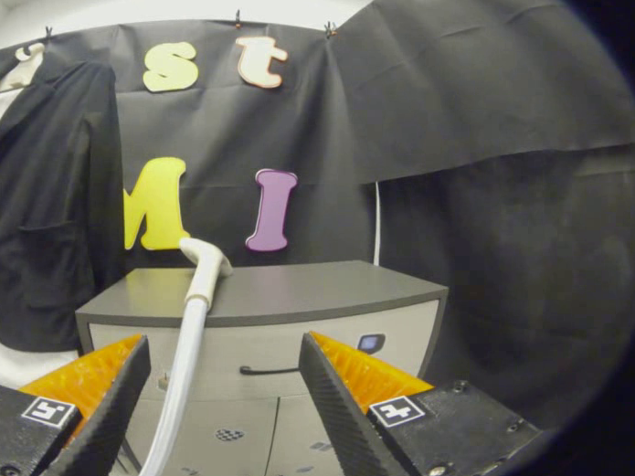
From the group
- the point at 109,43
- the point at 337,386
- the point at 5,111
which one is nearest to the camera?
the point at 337,386

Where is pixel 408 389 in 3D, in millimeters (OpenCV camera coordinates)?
(40, 64, 93)

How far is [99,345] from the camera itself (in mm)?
266

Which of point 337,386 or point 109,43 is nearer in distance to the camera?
point 337,386

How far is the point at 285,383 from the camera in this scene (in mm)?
365

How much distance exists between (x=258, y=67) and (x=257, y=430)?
1.17 m

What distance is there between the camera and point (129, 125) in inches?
28.45

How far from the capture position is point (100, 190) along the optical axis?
377 millimetres

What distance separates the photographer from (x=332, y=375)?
10.6 centimetres

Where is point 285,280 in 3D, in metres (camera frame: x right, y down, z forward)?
(-0.054, 0.087, 0.517)

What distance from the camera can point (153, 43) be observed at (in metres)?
0.72

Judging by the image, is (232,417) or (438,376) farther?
(438,376)

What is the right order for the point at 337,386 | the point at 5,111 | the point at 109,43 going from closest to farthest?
the point at 337,386 → the point at 5,111 → the point at 109,43

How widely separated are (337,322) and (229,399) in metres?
0.19

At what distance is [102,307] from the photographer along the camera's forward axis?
291 millimetres

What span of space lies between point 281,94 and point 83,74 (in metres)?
0.70

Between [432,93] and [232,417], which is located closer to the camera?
[232,417]

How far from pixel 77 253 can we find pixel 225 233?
0.57 meters

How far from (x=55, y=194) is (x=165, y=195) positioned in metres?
0.48

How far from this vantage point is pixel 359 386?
9.8cm

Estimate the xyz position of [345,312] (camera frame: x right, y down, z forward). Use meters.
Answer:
(0.042, 0.113, 0.383)

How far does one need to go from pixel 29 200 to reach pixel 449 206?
93.4 centimetres

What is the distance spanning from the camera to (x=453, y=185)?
2.403ft
